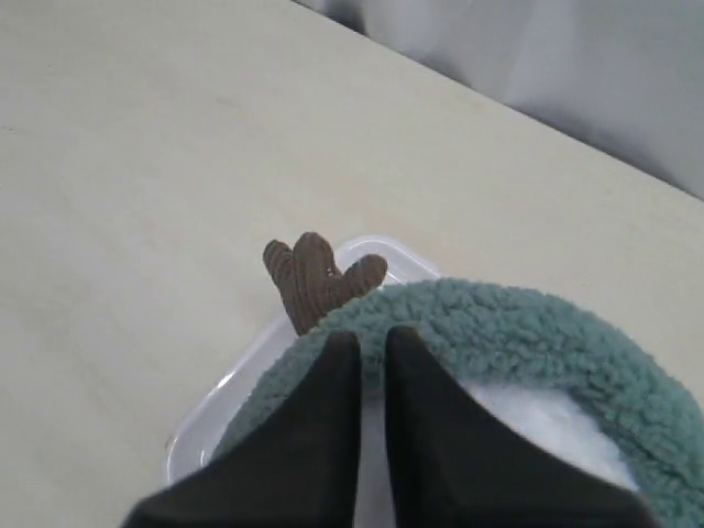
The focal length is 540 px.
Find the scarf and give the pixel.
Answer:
(517, 323)

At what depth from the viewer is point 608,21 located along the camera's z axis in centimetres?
32.4

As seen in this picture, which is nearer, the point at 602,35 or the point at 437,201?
the point at 602,35

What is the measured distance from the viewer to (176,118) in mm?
431

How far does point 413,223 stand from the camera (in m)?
0.38

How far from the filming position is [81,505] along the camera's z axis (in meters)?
0.30

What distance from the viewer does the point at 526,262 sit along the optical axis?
1.187 ft

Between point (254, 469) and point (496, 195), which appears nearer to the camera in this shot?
point (254, 469)

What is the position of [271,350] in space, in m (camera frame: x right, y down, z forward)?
(-0.050, 0.067, 0.338)

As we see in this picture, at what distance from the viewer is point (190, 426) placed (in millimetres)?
318

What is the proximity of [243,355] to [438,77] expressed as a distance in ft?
0.88

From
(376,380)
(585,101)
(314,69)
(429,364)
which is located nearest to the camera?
(429,364)

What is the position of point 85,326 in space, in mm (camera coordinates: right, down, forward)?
(-170, 53, 350)

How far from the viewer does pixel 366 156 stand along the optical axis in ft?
1.34

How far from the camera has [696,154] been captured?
1.180 feet

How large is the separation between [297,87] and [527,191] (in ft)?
0.65

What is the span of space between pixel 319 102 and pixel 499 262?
19.0 centimetres

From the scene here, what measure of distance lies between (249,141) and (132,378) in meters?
0.19
